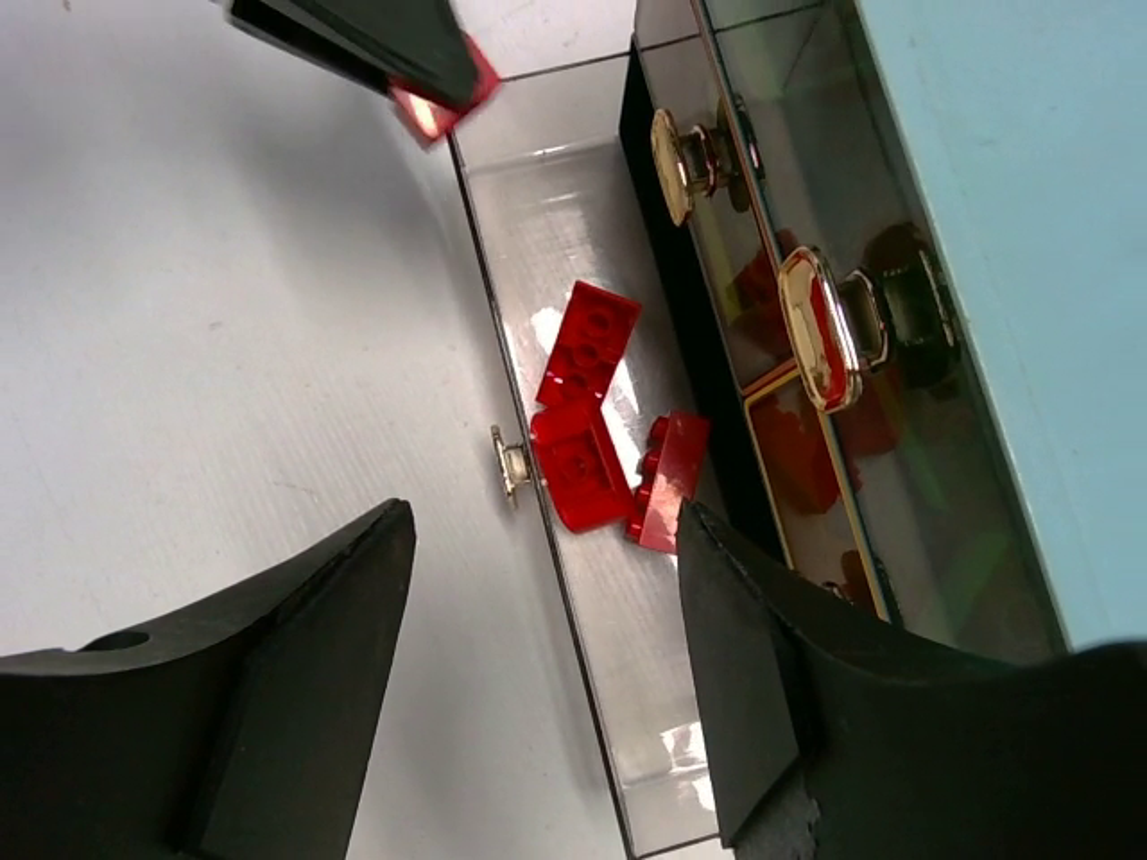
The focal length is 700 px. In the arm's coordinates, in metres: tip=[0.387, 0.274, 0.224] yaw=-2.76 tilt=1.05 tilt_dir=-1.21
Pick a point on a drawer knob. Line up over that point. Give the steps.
Drawer knob: at (511, 455)
Going straight down, the gripper lands at: (543, 540)
Gap right in the picture ≈ -0.016 m
Gap up in the picture ≈ 0.040 m
Picture right, in the arm's axes = (cos(yaw), sin(yaw)) = (cos(-2.76), sin(-2.76)) = (-0.928, -0.372)
Picture up, in the arm's axes = (-sin(yaw), cos(yaw)) = (0.372, -0.928)
Move = gap right * picture right + gap up * picture up = -0.016 * (-0.928, -0.372) + 0.040 * (0.372, -0.928) = (0.030, -0.031) m
Goal = tip + move = (0.387, 0.274) + (0.030, -0.031) = (0.417, 0.243) m
Distance to move = sqrt(0.030^2 + (-0.031)^2) = 0.043 m
Lined up before moving (within 0.02 m)? 0.043 >= 0.02, so no
